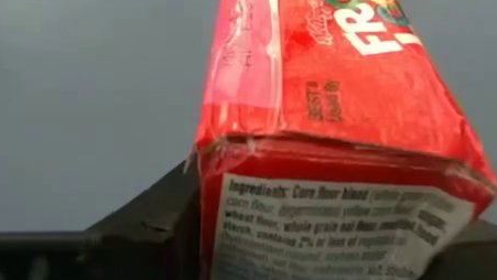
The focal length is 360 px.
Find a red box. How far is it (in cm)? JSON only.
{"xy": [348, 181], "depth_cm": 5.4}
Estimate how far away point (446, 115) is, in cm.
5.6
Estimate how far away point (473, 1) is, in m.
0.322
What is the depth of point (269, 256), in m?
0.065
